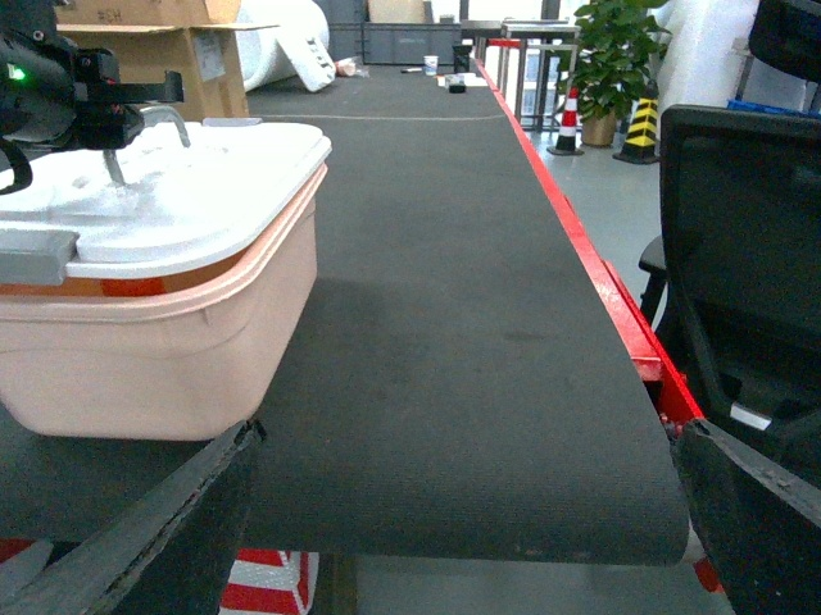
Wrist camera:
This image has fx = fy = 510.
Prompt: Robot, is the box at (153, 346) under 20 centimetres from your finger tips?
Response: Nope

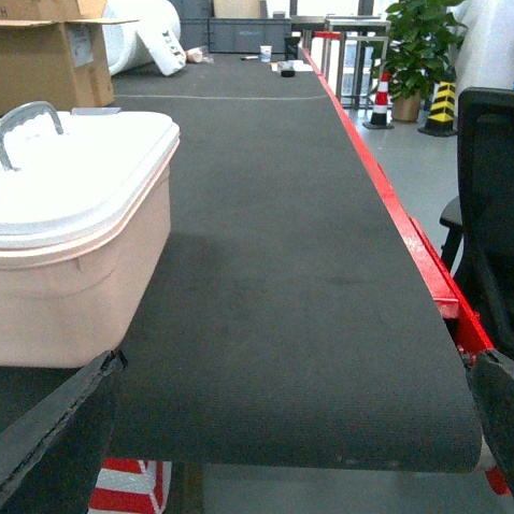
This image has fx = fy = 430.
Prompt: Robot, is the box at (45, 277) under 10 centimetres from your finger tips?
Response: Nope

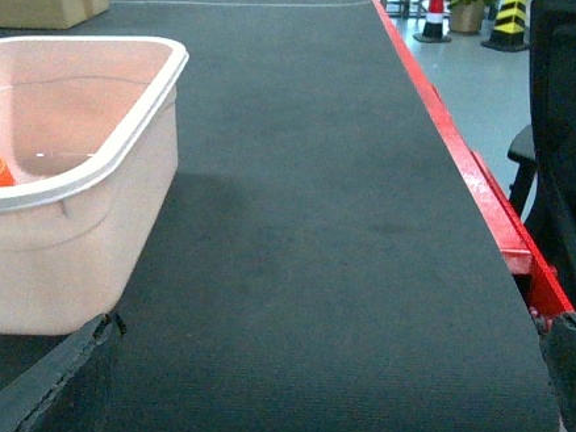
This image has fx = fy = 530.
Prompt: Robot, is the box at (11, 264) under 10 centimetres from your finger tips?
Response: Nope

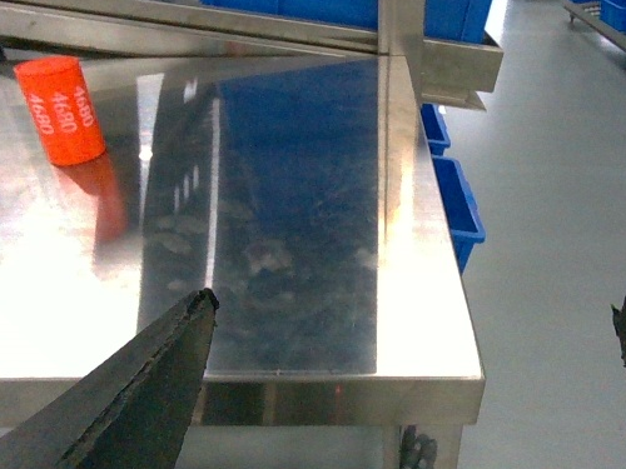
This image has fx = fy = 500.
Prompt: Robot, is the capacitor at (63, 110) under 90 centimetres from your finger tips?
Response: Yep

